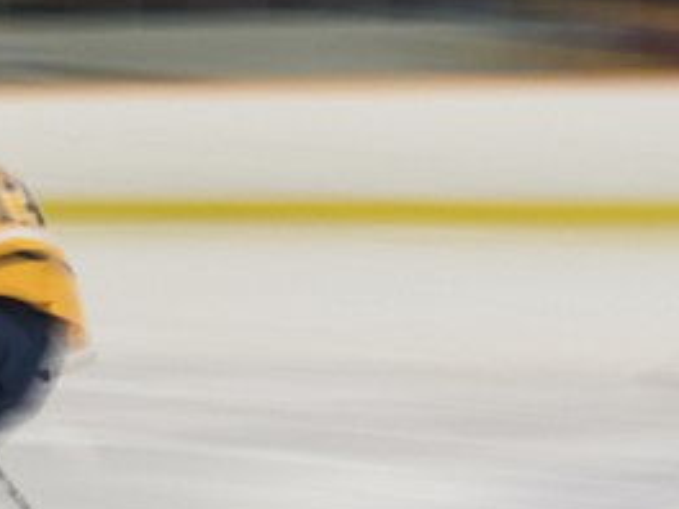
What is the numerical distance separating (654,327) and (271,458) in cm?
443

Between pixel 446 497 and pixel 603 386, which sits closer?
pixel 446 497

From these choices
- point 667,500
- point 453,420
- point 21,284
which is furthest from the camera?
point 453,420

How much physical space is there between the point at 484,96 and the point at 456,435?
8.63 meters

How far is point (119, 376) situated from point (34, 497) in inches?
137

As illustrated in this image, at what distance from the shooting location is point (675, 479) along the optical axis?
35.3 feet

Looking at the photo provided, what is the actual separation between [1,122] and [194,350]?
694 centimetres

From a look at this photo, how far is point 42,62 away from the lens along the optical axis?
73.7 feet

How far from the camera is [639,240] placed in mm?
19099

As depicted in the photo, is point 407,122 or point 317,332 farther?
point 407,122

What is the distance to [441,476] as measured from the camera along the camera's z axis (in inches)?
429

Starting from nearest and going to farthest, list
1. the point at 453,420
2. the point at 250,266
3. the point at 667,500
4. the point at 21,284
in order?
1. the point at 21,284
2. the point at 667,500
3. the point at 453,420
4. the point at 250,266

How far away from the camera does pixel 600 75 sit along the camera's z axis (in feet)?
67.7

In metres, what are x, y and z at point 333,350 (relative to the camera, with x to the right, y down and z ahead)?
(-0.02, 0.29, 14.75)

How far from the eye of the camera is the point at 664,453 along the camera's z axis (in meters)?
11.4

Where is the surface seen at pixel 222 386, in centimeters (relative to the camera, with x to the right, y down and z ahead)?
(-32, 37, 1351)

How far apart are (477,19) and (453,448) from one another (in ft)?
32.9

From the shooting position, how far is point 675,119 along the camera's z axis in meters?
19.8

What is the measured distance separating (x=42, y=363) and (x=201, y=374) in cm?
628

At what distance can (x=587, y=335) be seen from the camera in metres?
15.4

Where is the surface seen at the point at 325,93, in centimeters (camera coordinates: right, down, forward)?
(-6, -70, 2117)

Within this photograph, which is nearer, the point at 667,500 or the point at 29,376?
the point at 29,376

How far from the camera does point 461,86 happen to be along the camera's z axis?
20.8 meters
